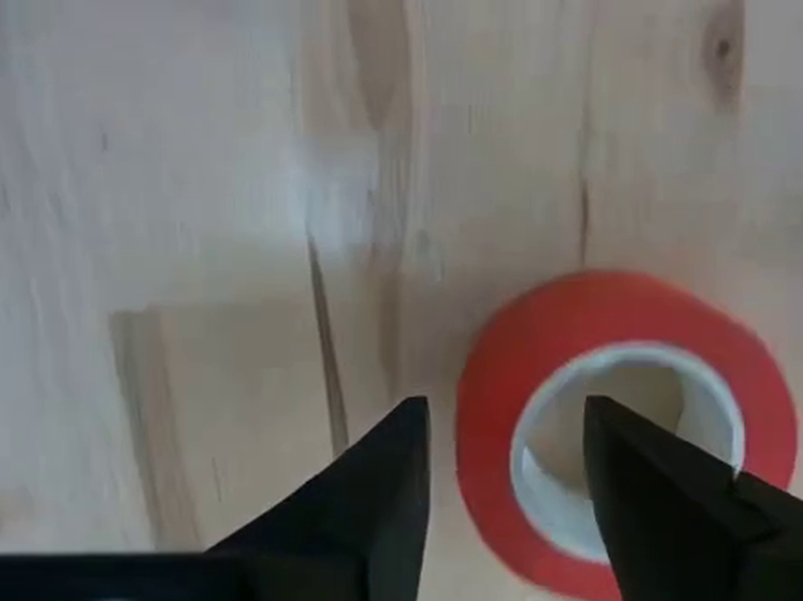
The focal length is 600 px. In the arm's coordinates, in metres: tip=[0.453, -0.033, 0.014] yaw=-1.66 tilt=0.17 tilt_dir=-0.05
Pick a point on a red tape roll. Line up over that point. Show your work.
Red tape roll: at (633, 322)
Going straight down, the gripper lands at: (518, 415)
Gap right in the picture ≈ 0.021 m
Gap up in the picture ≈ 0.018 m
Picture right, in the arm's axes = (cos(yaw), sin(yaw)) = (cos(-1.66), sin(-1.66)) = (-0.089, -0.996)
Picture up, in the arm's axes = (-sin(yaw), cos(yaw)) = (0.996, -0.089)
Move = gap right × picture right + gap up × picture up = 0.021 × (-0.089, -0.996) + 0.018 × (0.996, -0.089) = (0.016, -0.023) m
New position = tip + move = (0.453, -0.033) + (0.016, -0.023) = (0.469, -0.056) m
Distance to move = √(0.016² + (-0.023)²) = 0.028 m
Lined up before moving (within 0.02 m)? 0.028 ≥ 0.02, so no
